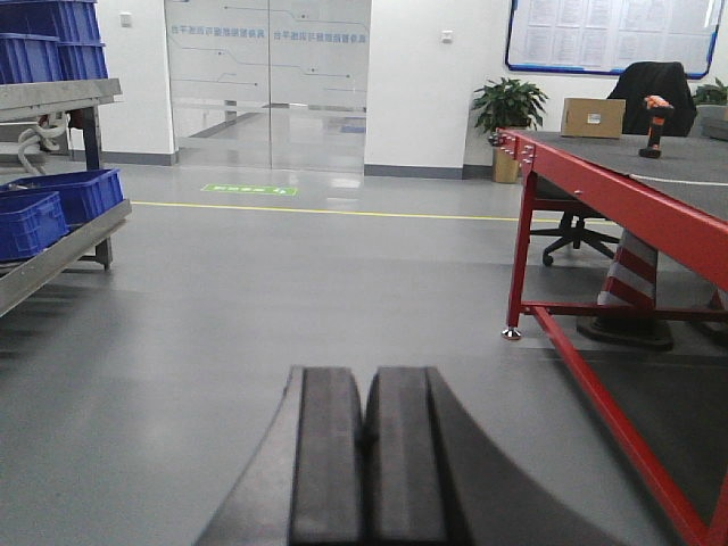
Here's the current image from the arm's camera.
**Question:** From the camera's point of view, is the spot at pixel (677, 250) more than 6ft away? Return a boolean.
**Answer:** False

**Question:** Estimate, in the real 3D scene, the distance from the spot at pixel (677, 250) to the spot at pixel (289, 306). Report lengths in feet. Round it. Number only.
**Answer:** 5

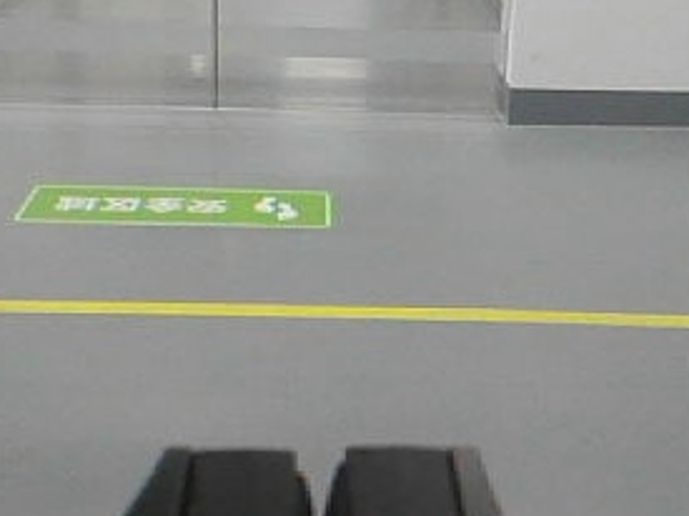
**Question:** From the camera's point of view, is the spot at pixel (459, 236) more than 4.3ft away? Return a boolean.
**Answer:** True

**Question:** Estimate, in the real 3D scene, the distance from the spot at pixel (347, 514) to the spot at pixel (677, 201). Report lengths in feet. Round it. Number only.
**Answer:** 10

